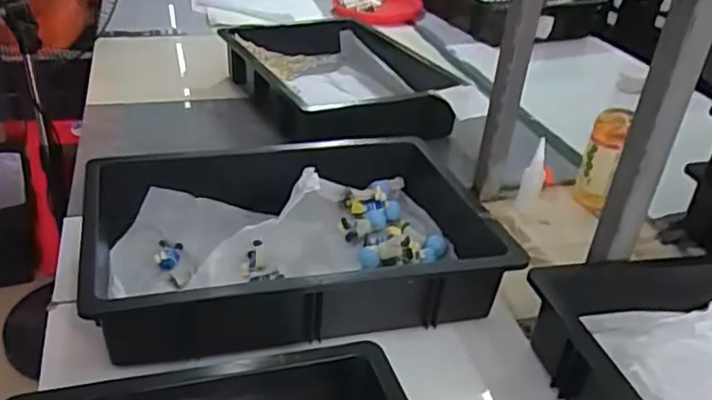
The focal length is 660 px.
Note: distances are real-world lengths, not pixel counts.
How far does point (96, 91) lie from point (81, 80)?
12.2 centimetres

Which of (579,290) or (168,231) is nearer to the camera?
(579,290)

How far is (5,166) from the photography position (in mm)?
2004

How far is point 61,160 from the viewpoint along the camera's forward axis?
6.007 feet

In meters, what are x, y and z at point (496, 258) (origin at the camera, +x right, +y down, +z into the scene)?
(0.138, 0.061, 0.675)

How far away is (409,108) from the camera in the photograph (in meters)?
1.104

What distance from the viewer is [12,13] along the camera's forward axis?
4.215 ft

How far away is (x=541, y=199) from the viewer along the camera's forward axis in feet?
3.309

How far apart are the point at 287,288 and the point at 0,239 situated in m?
1.459

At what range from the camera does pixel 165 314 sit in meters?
0.594

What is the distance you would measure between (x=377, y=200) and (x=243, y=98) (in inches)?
20.24

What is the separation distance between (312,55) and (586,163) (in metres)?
0.651

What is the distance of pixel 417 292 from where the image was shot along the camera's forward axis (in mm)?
673

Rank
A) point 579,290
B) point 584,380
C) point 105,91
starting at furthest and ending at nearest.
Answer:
point 105,91 → point 579,290 → point 584,380

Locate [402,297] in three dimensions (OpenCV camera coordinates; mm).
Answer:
(45, 100, 667)

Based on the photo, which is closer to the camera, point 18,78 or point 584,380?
point 584,380

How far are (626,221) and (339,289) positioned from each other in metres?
0.307

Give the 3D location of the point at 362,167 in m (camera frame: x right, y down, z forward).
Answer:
(0.005, -0.043, 0.911)

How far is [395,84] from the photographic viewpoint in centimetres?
129.0

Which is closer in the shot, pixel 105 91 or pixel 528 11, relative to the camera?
pixel 528 11

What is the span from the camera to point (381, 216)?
873 millimetres

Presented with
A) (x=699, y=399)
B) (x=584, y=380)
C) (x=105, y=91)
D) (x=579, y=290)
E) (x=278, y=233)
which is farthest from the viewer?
(x=105, y=91)

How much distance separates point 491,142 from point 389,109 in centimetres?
20.0
